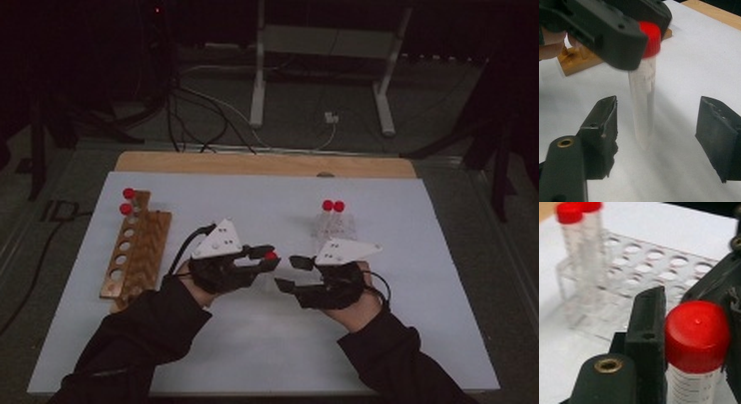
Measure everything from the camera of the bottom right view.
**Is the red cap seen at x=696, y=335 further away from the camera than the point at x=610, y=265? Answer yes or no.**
no

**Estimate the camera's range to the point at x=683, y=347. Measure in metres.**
about 0.087 metres

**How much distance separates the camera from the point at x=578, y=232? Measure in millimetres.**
about 263 millimetres

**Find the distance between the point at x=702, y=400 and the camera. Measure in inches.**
about 4.0 inches

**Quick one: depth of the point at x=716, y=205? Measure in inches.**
about 38.5 inches

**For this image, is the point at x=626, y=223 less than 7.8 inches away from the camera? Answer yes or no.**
no

